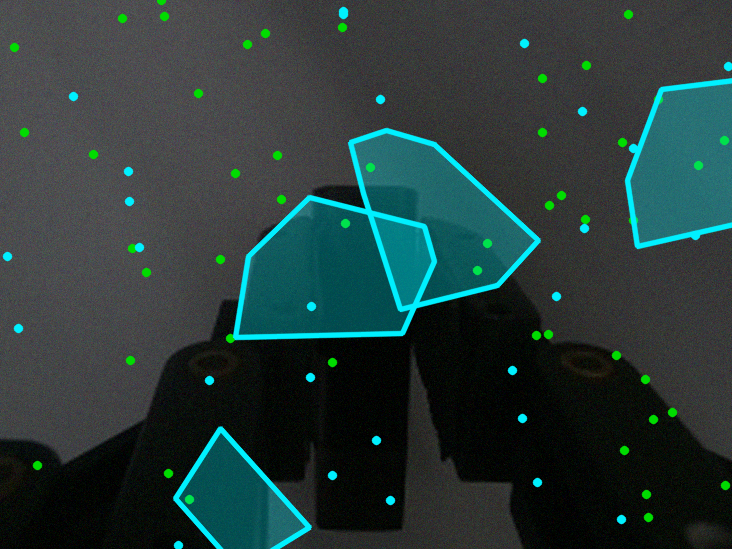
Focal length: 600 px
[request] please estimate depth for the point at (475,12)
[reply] About 14.6 cm
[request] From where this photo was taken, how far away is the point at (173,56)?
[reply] About 13.8 cm
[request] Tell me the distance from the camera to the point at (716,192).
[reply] About 14.2 cm
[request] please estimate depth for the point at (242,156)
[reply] About 13.5 cm
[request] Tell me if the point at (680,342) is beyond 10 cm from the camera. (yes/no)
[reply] Yes
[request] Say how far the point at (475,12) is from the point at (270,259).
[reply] About 9.3 cm
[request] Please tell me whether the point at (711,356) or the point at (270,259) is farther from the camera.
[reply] The point at (711,356)
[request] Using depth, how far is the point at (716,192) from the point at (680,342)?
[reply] About 3.6 cm
